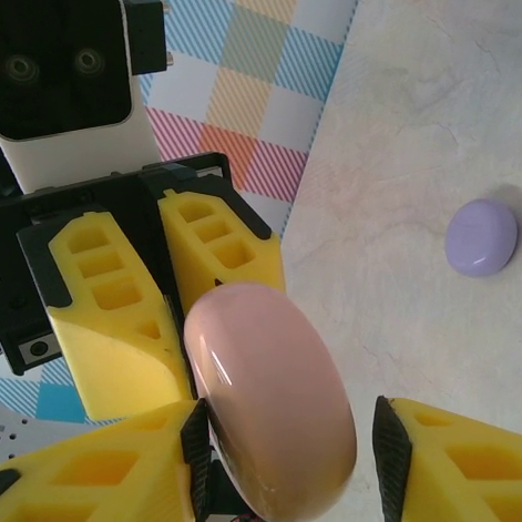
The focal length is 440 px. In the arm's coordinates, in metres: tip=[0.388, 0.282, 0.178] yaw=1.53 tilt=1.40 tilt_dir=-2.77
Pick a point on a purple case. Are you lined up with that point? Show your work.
Purple case: pixel (481, 237)
Going straight down, the gripper lands at: (289, 421)
Offset right in the picture ~ -0.046 m (measured in the arm's xy plane; from this camera angle, the point appears right of the landing spot)
Offset up in the picture ~ 0.138 m
Picture right, in the arm's axes = (cos(yaw), sin(yaw)) = (cos(1.53), sin(1.53)) = (0.041, 0.999)
Picture up, in the arm's axes = (-sin(yaw), cos(yaw)) = (-0.999, 0.041)
Move = offset right * picture right + offset up * picture up = -0.046 * (0.041, 0.999) + 0.138 * (-0.999, 0.041) = (-0.140, -0.040) m
New position = tip + move = (0.388, 0.282) + (-0.140, -0.040) = (0.248, 0.242) m
Length of the move = sqrt((-0.140)**2 + (-0.040)**2) = 0.146 m
Lined up (within 0.02 m)? 0.146 >= 0.02, so no
